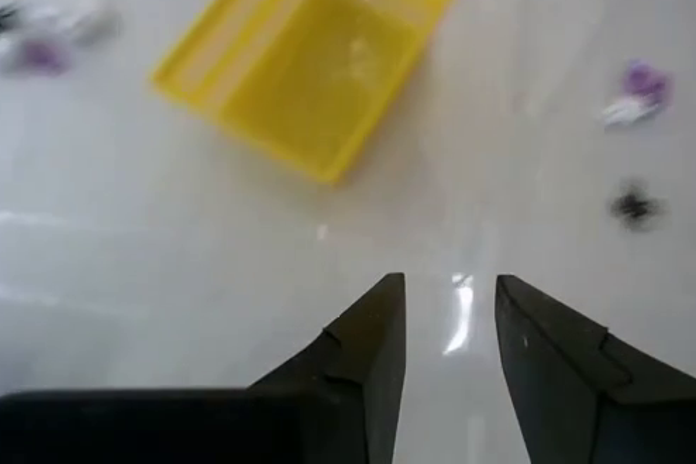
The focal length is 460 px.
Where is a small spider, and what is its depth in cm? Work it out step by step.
Pixel: (634, 209)
Edge pixels: (622, 195), (649, 219)
Span in pixels = sqrt((649 - 622)^2 + (219 - 195)^2) = 36 px
Actual span ≈ 2.3 cm
Distance = focal length * actual span / span in pixels = 460 * 2.3 / 36 = 29.4 cm
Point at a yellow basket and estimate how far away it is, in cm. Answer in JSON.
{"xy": [289, 64], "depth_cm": 30.0}
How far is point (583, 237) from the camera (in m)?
0.281
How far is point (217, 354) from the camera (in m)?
0.251
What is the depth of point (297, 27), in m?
0.307
